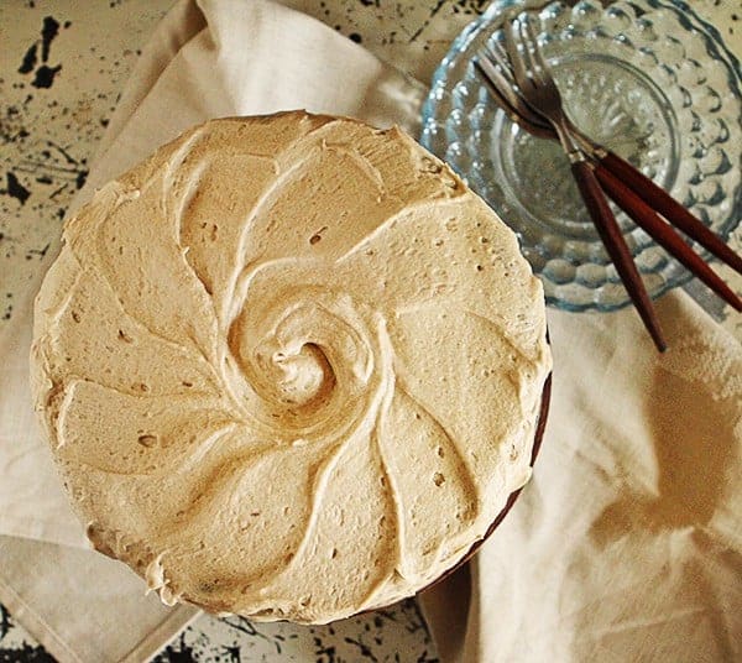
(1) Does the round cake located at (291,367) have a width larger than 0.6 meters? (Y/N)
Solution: N
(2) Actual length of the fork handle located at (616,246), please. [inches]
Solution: 4.1
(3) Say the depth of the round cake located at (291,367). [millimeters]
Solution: 761
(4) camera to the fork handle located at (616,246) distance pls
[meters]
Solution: 0.849
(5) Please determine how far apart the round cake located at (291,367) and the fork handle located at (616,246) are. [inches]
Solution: 7.5
